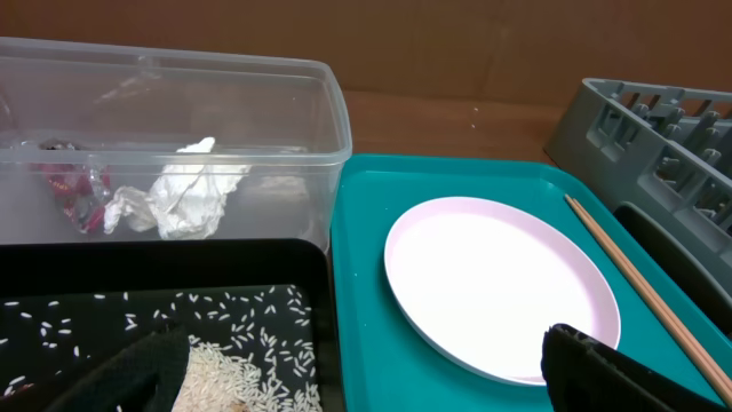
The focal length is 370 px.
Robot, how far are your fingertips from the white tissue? 8.3 inches
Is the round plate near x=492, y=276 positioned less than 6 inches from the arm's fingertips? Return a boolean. false
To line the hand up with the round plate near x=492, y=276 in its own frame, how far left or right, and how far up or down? right by 4.3 inches, down by 4.8 inches
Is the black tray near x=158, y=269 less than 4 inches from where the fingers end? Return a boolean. false
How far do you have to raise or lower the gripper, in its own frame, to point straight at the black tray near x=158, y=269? down by 3.1 inches
